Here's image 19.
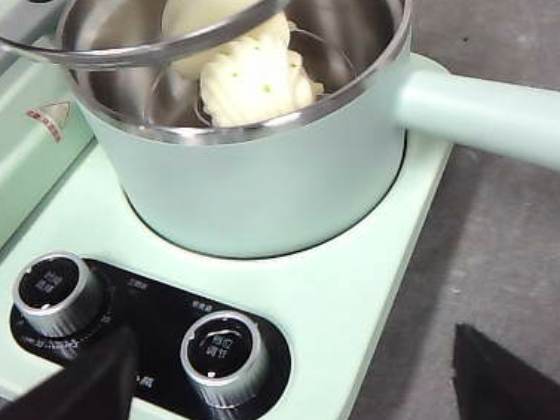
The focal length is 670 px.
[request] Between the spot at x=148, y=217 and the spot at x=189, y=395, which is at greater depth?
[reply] The spot at x=148, y=217
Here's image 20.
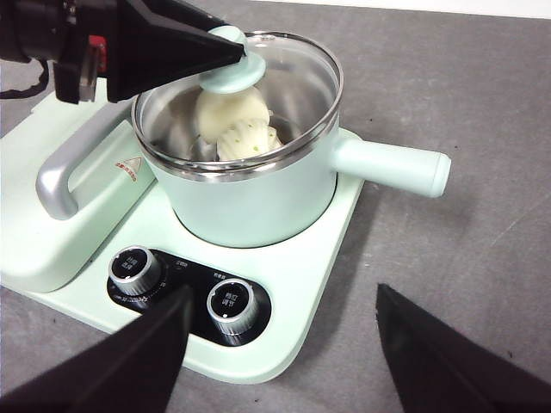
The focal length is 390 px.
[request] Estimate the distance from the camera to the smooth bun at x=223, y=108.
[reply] 32.2 centimetres
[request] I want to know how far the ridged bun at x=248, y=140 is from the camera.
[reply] 29.6 centimetres
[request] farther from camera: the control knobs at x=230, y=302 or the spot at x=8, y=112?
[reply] The spot at x=8, y=112
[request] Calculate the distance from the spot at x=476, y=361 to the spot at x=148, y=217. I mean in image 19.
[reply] 23.8 centimetres
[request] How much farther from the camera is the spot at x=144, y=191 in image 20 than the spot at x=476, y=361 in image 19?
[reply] 25.4 centimetres
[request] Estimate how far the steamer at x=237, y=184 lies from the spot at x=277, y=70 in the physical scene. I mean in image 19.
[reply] 5.9 centimetres
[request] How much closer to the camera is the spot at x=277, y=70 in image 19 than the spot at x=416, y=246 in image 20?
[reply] 6.6 centimetres
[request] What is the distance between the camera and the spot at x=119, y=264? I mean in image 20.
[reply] 29.1 centimetres
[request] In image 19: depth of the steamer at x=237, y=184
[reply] 27.1 centimetres
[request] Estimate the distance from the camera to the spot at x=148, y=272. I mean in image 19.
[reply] 31.8 centimetres
